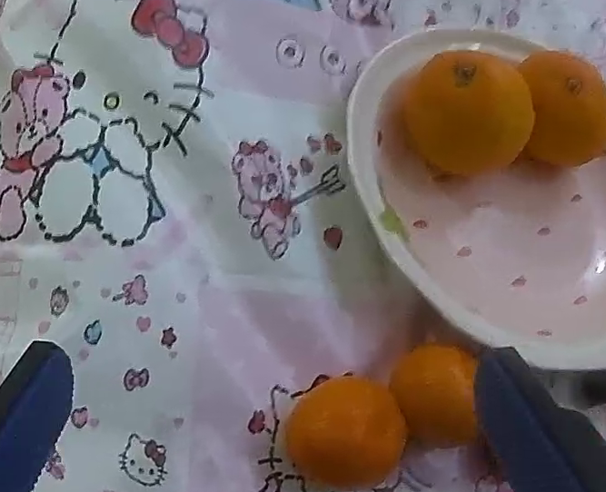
Question: Is the separation between point (4, 237) and the camera under 0.3 meters? True or false?
Answer: True

Question: Checking: how far is point (7, 152) from my camera right now, in m?
Answer: 0.210 meters

Question: So how far away from us is point (202, 321) in this picture, in m?
Answer: 0.206 meters

Question: In this picture, how far from the camera is point (416, 7), in m?
Answer: 0.301 meters

Question: how far is it point (370, 118) to point (416, 7)
[m]
Answer: 0.097 meters

Question: Point (7, 152) and point (202, 321): distance, in m?
Answer: 0.109 meters

Question: depth from camera for point (370, 118)
[m]
Answer: 0.255 meters

Question: Tell me which of point (552, 122) and point (75, 203) is more distant from the lens.
Answer: Point (552, 122)

